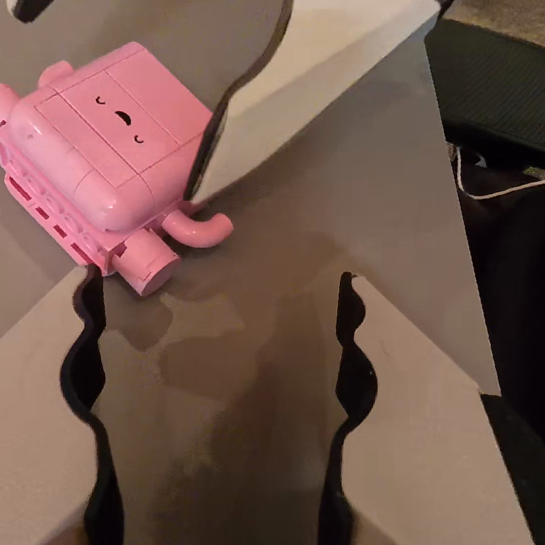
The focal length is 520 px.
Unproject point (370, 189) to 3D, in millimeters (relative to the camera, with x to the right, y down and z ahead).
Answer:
(37, -31, 216)

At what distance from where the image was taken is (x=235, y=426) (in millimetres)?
156

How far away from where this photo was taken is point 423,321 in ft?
0.645

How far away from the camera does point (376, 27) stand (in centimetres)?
10.7

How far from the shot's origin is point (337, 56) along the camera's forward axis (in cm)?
10.9

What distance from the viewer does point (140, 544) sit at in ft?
0.434

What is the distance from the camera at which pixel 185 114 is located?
0.506 ft

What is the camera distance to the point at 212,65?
0.712ft

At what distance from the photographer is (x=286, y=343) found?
17.4 cm

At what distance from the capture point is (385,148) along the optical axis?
229mm
